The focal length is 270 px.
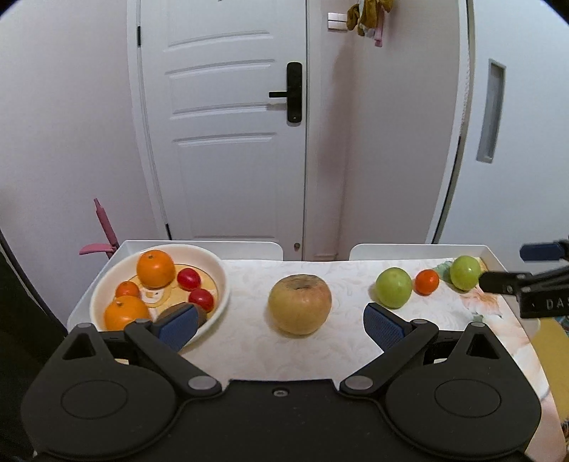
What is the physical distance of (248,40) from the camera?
872 millimetres

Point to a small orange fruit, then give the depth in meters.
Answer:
(426, 281), 0.346 meters

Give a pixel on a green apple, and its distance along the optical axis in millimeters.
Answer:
[394, 286], 321 millimeters

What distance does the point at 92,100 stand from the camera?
2.366 feet

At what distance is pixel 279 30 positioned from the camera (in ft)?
2.767

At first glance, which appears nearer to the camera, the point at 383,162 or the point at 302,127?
the point at 383,162

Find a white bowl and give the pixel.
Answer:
(216, 270)

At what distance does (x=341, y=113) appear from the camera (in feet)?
3.464

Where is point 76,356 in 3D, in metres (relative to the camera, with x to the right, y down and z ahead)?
(-0.074, 0.040, 0.068)

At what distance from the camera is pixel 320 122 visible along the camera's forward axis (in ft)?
3.560

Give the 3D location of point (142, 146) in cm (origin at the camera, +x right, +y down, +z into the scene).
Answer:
(-69.8, -50.0, 113.5)

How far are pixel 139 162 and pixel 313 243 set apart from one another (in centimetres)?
103.6

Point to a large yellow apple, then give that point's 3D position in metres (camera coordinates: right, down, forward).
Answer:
(299, 304), at (0.020, 0.061, 0.279)

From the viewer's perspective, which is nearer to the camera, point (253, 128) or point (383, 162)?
point (383, 162)

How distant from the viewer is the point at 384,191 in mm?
715

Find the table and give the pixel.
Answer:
[249,341]

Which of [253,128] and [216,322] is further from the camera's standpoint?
[253,128]

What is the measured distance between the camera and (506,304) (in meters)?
0.317

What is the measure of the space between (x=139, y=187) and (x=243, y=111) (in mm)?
641

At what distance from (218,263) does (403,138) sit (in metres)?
0.514

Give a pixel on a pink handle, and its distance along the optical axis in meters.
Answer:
(106, 225), 0.501 meters

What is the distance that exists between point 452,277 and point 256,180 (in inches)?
41.40

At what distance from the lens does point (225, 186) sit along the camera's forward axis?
1278 millimetres
